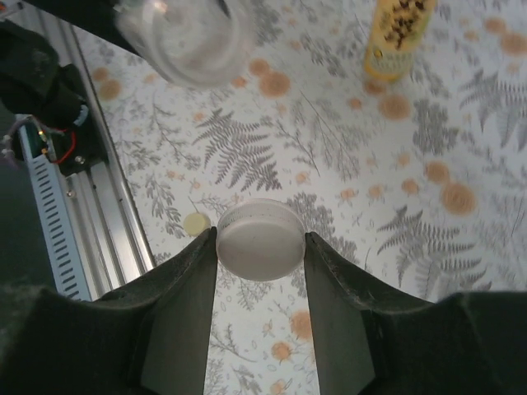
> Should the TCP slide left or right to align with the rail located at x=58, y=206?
In the photo, the rail located at x=58, y=206 is found to the left of the gripper.
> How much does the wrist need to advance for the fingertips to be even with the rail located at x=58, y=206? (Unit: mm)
The rail located at x=58, y=206 lies ahead of the gripper tips, along the gripper axis, by 203 mm.
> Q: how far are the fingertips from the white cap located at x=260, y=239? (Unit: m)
Measured from the fingertips, the white cap located at x=260, y=239 is 0.015 m away.
